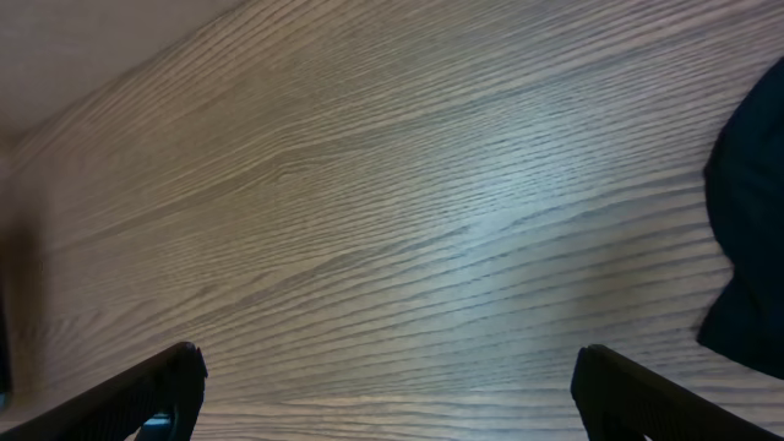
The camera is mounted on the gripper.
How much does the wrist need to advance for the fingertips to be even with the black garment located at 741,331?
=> About 4.4 in.
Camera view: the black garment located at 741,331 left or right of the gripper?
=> Right.
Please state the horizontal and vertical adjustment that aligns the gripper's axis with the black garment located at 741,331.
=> 8.1 in to the right, 3.3 in down.
